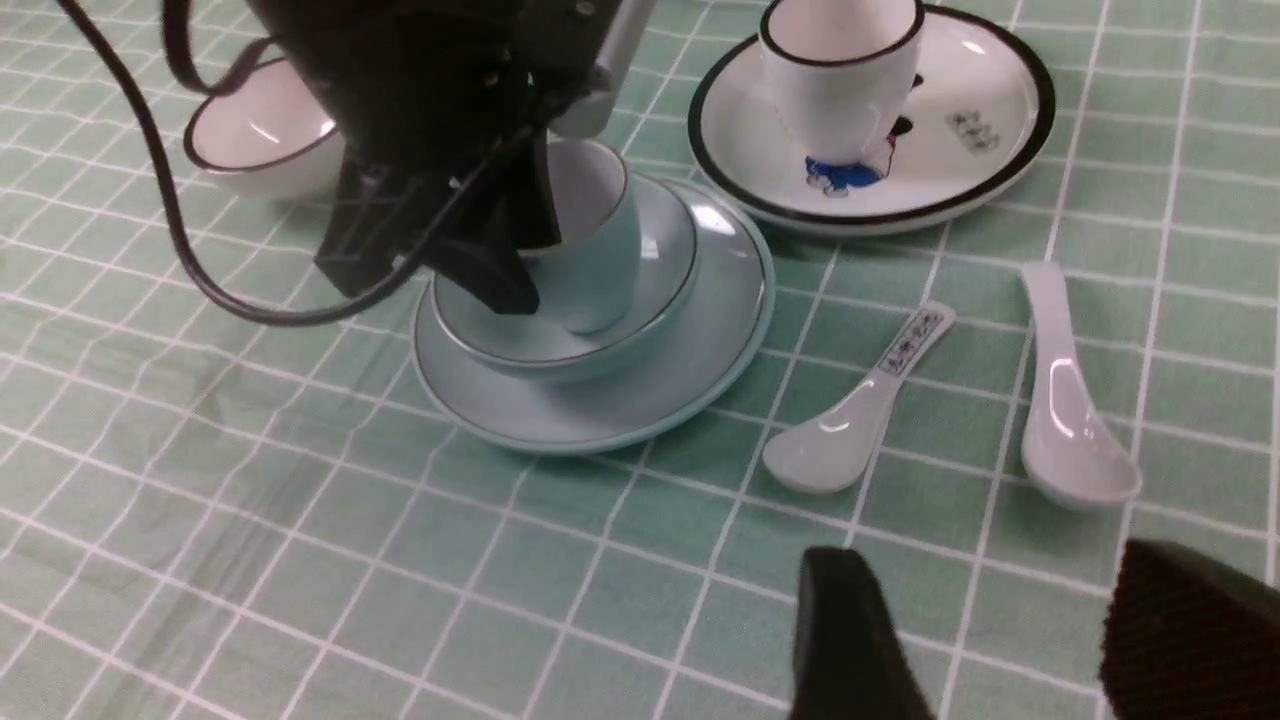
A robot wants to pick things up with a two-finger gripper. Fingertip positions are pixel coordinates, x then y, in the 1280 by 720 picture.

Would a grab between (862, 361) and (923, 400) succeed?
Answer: Yes

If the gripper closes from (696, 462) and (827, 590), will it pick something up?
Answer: No

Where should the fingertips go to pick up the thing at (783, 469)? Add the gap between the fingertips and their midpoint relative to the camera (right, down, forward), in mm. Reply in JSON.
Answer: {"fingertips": [[806, 400], [908, 458]], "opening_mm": 52, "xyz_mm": [86, 23, 392]}

